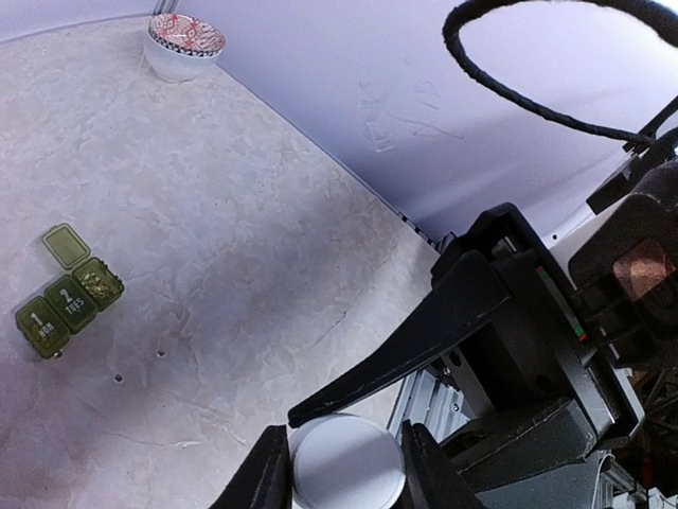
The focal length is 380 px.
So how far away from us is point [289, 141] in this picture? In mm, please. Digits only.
545
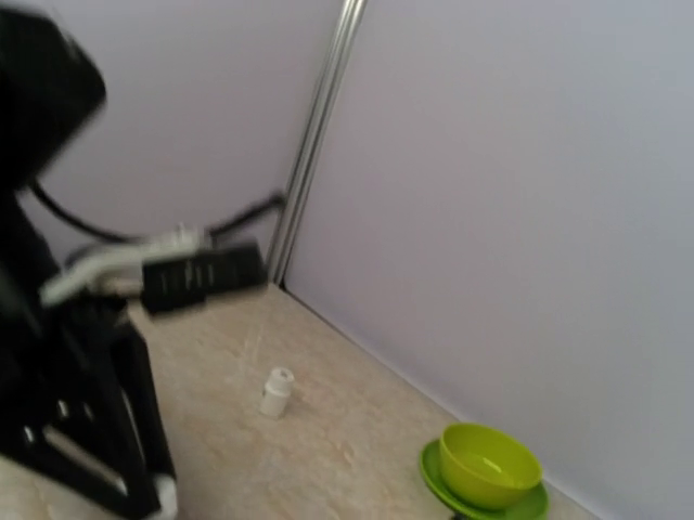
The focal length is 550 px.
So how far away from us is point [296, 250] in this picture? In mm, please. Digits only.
1043
